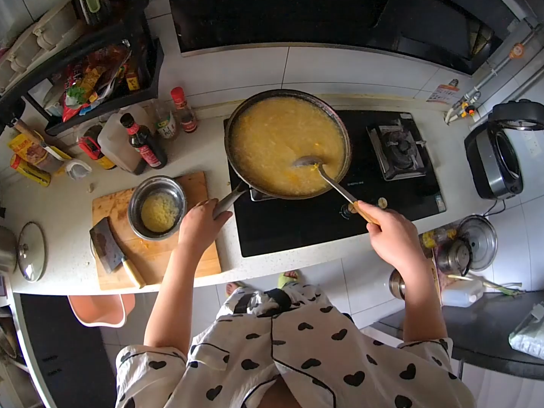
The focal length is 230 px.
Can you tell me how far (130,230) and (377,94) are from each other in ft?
3.155

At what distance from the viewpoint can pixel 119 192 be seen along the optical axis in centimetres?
61.3

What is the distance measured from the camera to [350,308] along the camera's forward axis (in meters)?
1.268

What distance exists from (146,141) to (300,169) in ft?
1.332

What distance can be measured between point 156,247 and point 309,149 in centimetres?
49.3

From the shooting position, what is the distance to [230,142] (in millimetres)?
542

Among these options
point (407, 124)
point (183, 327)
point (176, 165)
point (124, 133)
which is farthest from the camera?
point (407, 124)

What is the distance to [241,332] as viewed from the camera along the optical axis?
12.55 inches

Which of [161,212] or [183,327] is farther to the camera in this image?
[161,212]

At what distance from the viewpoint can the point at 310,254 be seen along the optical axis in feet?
2.085

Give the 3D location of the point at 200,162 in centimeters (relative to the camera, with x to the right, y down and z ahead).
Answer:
(-22.0, -12.7, 68.4)

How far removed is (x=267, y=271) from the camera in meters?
0.615

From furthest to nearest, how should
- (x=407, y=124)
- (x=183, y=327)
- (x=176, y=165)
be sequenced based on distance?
(x=407, y=124) → (x=176, y=165) → (x=183, y=327)

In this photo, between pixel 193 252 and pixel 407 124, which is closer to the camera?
pixel 193 252

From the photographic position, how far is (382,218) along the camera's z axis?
0.335m

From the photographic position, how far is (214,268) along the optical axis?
0.593 meters

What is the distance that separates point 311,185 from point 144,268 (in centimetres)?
50.4

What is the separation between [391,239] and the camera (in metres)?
0.307

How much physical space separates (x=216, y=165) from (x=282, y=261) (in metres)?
0.344

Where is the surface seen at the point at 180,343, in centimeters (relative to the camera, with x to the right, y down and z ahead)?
(-14.7, 22.3, 30.4)

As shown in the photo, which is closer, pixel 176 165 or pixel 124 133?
pixel 124 133

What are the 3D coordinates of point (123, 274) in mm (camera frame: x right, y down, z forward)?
(-418, 197, 536)

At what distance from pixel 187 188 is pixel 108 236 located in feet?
0.964
